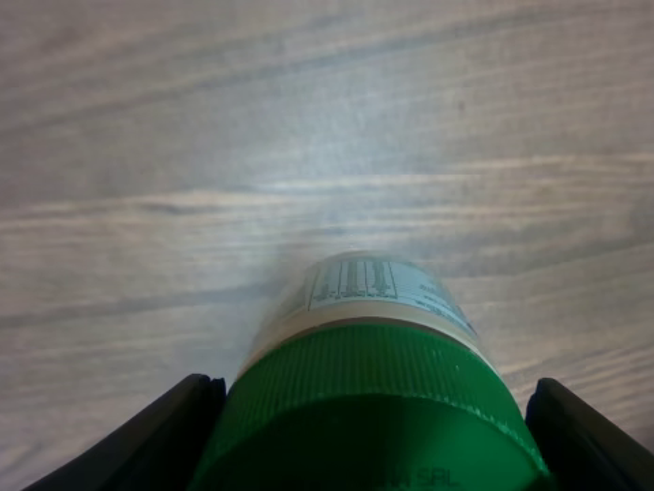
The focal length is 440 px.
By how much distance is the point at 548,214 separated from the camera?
1.124 ft

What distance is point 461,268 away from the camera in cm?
34.0

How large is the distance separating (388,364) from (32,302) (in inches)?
12.95

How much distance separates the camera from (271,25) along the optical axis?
330 millimetres

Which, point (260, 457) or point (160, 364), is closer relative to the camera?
point (260, 457)

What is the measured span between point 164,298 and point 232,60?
0.179 metres

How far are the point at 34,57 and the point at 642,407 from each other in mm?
540

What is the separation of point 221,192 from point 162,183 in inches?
1.62

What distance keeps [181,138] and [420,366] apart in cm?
29.5

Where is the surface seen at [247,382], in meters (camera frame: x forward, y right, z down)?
(0.085, -0.015, 0.026)

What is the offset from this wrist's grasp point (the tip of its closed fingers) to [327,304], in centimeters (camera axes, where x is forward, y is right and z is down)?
(0.4, -0.8, -2.1)

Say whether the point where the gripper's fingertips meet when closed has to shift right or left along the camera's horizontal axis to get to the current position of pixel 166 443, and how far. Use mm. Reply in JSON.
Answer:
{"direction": "left", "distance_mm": 34}

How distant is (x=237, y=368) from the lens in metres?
0.333

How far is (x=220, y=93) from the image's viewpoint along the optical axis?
329mm

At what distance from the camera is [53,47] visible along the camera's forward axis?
324 mm

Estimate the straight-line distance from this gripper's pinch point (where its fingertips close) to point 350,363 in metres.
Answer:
0.021

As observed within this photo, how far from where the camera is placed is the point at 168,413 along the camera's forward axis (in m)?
0.077

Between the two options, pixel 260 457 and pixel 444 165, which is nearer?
pixel 260 457

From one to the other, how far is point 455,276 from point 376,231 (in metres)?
0.072

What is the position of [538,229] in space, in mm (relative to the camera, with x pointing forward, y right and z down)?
(342, 171, -13)

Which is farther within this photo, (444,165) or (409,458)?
(444,165)

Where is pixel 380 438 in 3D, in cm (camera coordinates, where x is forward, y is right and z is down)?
(6.9, 0.9, 3.0)

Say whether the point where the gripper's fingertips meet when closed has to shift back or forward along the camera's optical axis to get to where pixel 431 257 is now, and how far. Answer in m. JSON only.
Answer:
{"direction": "forward", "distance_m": 0.244}

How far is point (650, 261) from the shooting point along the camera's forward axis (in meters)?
0.348

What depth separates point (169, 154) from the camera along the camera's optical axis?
328mm
